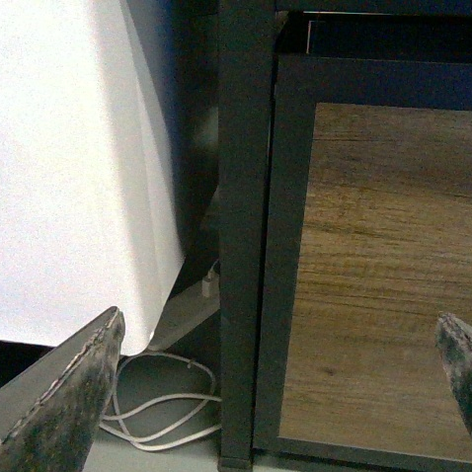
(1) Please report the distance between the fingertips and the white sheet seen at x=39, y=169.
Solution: ~207 millimetres.
